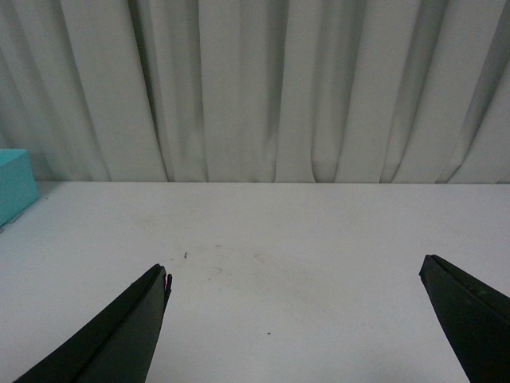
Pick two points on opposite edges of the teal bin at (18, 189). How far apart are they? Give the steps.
Physical span ≈ 11.9 cm
Opposite edges: (19, 149), (19, 213)
Span in pixels = 213 − 149 = 64 px
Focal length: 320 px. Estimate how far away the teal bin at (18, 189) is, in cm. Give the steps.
Distance from the camera = focal length × physical span / span in pixels = 320 × 11.9 / 64 = 59.5 cm
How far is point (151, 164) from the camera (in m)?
0.621
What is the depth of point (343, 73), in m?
0.536
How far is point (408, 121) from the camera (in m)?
0.576
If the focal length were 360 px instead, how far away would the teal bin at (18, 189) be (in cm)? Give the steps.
Distance from the camera = focal length × physical span / span in pixels = 360 × 11.9 / 64 = 66.9 cm
